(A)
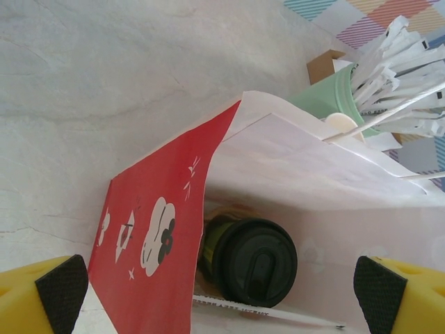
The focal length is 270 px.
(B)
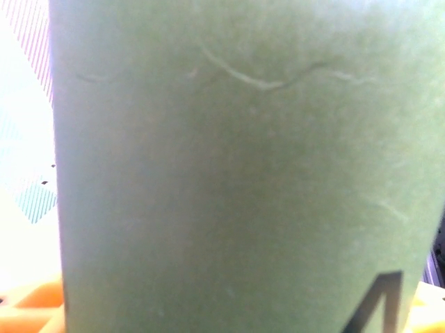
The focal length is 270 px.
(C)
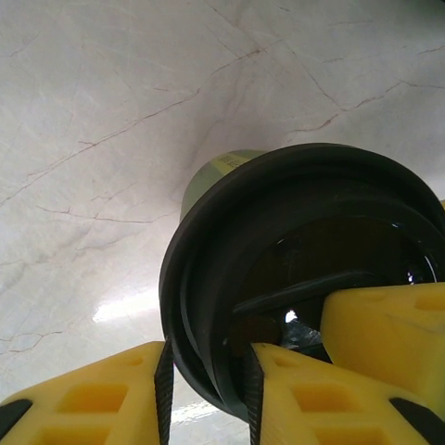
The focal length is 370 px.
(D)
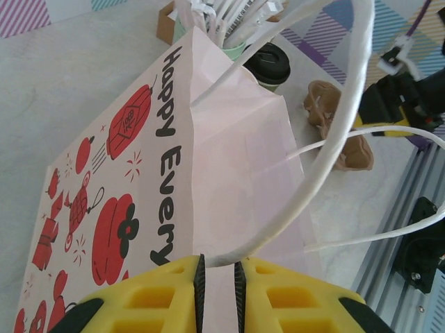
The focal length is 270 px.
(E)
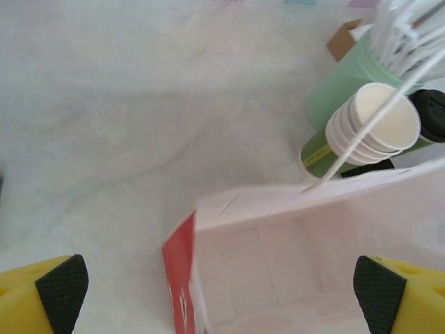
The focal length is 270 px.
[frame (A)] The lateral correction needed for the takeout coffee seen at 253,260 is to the right.
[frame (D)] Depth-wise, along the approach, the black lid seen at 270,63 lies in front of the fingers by 0.406 metres.
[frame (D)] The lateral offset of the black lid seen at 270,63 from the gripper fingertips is 0.084 metres right.
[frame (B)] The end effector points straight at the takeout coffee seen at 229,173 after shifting 0.001 metres right and 0.052 metres up.
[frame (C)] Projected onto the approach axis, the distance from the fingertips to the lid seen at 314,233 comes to 0.009 metres.
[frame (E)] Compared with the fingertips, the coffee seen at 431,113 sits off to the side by 0.304 metres right.
